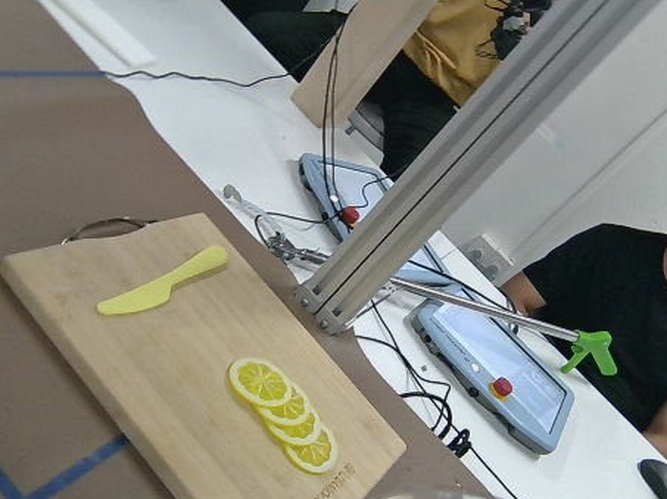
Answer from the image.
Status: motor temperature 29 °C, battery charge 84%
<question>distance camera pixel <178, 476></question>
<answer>49.9 centimeters</answer>
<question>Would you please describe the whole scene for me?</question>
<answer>A wooden cutting board holding a yellow knife and a row of overlapping lemon slices rests on a brown surface marked with blue tape. Behind it, a white table holds handheld control panels with red buttons, cables and a grabber tool with a green handle, next to a metal post. Parts of two people can be seen in the background.</answer>
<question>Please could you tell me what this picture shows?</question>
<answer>The picture shows a cutting board with lemon slices and a yellow knife, beside a white table with control panels and cables.</answer>
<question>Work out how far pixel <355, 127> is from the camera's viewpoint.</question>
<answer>168.8 centimeters</answer>
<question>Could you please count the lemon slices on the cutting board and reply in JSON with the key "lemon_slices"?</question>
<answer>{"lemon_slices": 4}</answer>
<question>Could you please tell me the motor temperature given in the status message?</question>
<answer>The motor temperature is 29 °C.</answer>
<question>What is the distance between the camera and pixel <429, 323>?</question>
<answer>106.8 centimeters</answer>
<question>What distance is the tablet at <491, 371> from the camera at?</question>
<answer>107.5 centimeters</answer>
